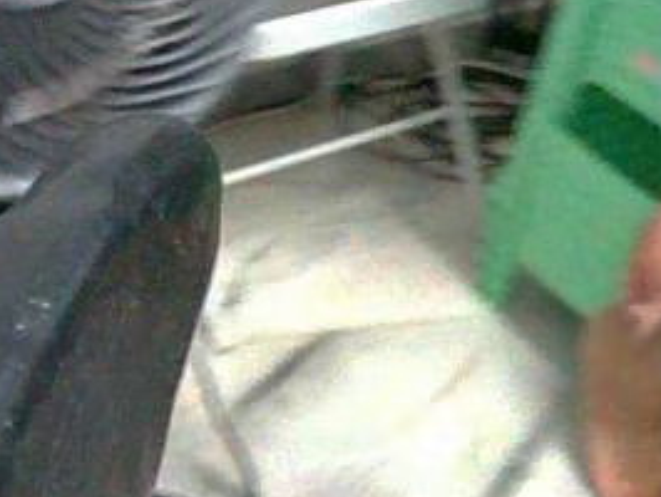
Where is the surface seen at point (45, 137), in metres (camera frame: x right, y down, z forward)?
(-0.137, -0.055, 0.514)

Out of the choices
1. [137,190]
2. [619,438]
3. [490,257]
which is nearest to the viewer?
[137,190]

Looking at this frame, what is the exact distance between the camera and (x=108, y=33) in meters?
0.503

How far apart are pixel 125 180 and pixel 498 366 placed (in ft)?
3.670

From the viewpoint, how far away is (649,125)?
96.1 centimetres

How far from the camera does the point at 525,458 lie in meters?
1.074

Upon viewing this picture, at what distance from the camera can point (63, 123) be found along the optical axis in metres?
0.516

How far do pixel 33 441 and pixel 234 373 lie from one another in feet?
3.572

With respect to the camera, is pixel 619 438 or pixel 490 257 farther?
pixel 490 257

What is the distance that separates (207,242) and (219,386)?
41.02 inches

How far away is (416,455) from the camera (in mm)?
1069

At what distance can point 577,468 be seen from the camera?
3.499ft

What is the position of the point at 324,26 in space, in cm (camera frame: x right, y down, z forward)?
(-0.7, -22.6, 102.2)

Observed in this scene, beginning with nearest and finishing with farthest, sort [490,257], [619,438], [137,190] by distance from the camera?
[137,190], [619,438], [490,257]

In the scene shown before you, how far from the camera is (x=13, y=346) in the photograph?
6.6cm

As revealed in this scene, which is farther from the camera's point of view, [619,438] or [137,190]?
[619,438]

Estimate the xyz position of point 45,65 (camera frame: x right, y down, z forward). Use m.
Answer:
(-0.134, -0.088, 0.496)

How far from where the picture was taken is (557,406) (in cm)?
113.1

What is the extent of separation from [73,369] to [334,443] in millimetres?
1025

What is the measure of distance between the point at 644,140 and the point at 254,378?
0.491 m

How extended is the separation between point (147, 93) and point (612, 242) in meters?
0.651

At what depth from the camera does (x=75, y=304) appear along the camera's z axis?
0.228ft
